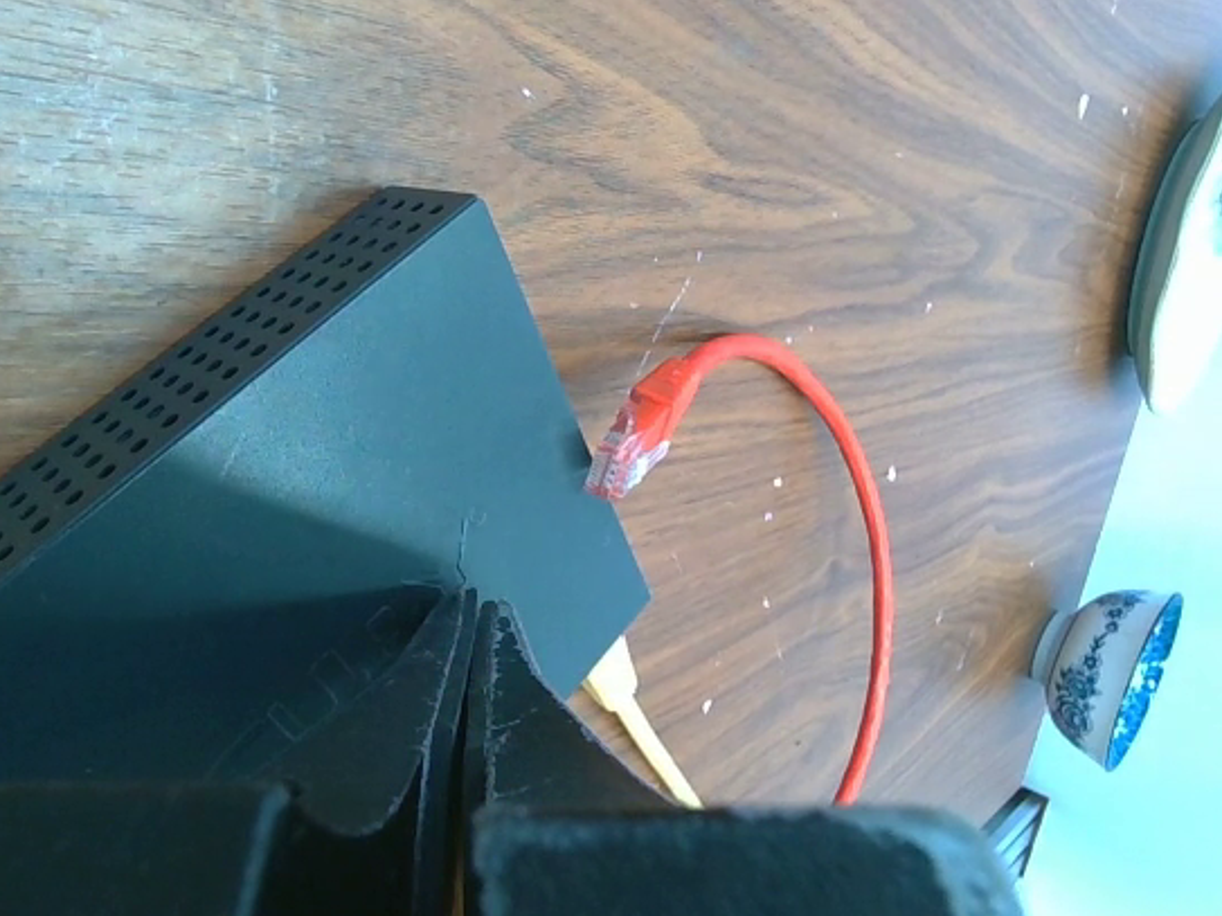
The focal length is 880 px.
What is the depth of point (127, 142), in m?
0.119
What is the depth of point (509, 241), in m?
0.169
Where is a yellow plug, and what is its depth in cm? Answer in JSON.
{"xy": [620, 698], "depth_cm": 21.6}
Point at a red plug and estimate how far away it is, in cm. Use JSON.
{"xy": [629, 442], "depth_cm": 16.0}
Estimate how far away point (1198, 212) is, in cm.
43.7
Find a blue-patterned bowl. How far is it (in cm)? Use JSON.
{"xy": [1101, 662], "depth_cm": 51.1}
